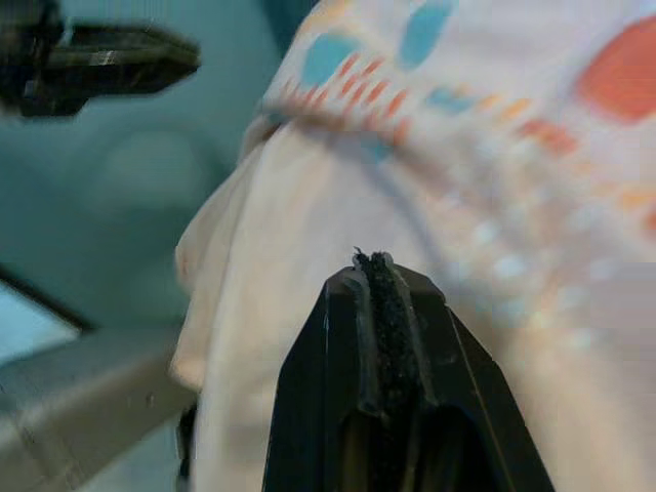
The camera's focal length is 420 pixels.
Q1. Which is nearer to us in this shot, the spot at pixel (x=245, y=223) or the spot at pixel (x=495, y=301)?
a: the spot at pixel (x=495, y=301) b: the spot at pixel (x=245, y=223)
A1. a

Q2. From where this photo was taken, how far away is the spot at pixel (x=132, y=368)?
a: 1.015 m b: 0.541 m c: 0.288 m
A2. c

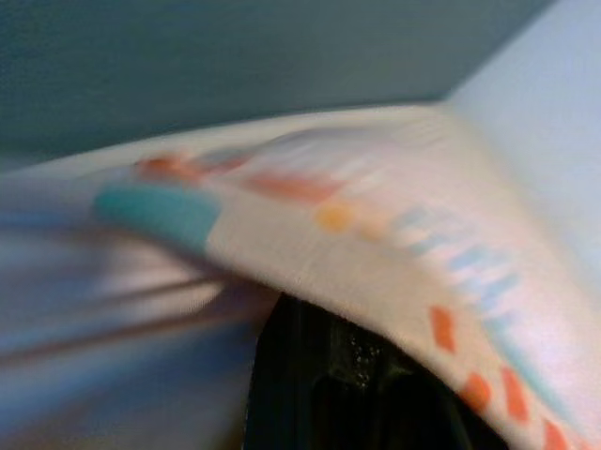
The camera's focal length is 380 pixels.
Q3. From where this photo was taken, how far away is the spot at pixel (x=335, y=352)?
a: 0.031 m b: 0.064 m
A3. b

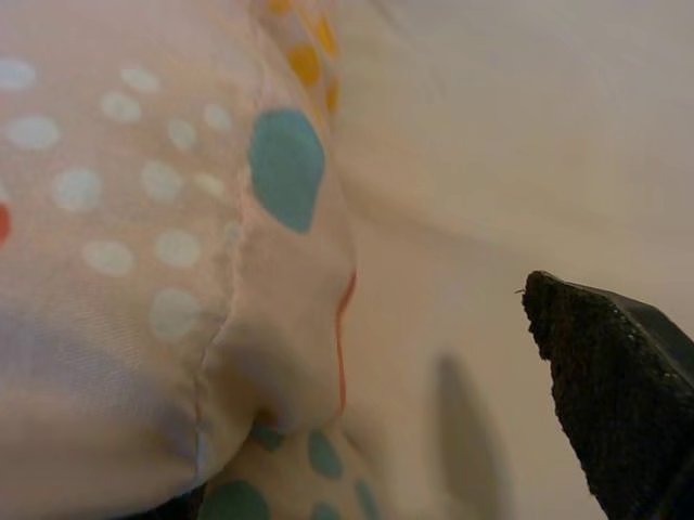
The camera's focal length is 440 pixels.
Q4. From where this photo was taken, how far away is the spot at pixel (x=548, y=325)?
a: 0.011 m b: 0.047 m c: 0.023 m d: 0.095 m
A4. d

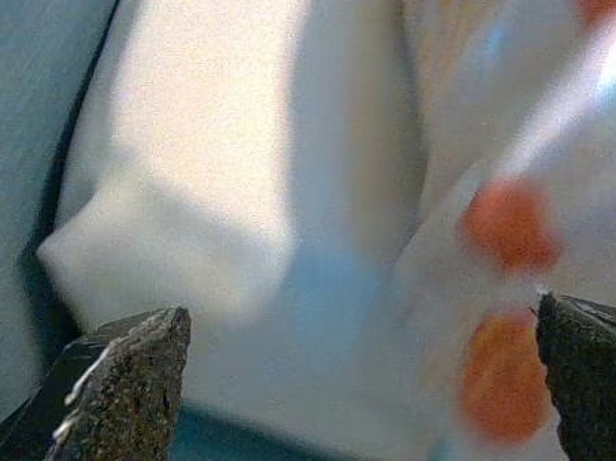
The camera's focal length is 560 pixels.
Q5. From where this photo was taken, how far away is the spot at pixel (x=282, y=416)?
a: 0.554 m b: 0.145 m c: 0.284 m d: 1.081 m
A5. c

